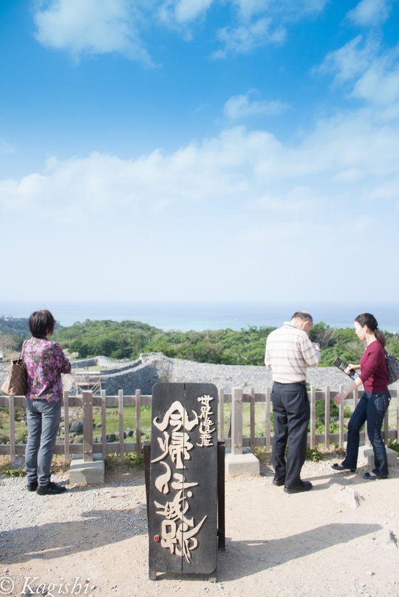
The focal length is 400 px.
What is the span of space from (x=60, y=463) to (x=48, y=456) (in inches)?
38.1

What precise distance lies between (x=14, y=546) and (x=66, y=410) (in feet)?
5.78

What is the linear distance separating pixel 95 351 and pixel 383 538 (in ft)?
98.6

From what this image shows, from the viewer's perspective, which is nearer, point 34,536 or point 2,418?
point 34,536

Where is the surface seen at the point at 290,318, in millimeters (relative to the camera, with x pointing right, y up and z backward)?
(1047, -239, -4655)

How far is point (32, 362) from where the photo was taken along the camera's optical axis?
14.3 feet

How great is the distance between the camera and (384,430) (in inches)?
223

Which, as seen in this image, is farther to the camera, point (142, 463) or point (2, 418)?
point (2, 418)

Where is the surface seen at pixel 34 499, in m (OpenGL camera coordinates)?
(-1.79, -2.18, -4.36)

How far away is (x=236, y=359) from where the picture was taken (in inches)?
1040

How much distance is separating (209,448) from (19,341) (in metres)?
38.1

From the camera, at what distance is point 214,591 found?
2923mm

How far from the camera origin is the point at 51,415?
4.37 meters

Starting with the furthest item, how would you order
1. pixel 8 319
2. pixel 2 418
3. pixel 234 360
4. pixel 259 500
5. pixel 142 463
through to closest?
pixel 8 319
pixel 234 360
pixel 2 418
pixel 142 463
pixel 259 500

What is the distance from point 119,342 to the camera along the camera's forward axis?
1306 inches

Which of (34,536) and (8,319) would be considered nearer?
(34,536)

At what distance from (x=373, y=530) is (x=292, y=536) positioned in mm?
768

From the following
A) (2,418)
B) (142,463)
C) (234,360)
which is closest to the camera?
(142,463)

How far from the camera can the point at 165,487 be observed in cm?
307

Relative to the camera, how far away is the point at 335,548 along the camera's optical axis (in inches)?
135

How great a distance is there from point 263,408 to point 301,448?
38.4 feet

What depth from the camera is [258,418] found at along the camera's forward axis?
1508 centimetres

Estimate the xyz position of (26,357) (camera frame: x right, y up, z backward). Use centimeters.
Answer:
(-189, -65, -439)
